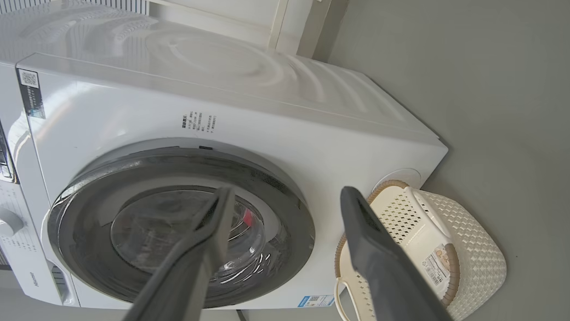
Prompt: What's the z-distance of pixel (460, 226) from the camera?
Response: 42.9 cm

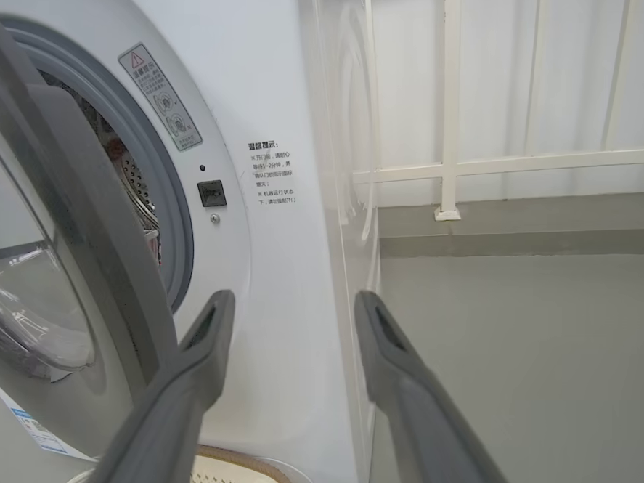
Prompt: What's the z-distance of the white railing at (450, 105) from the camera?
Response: 115.6 cm

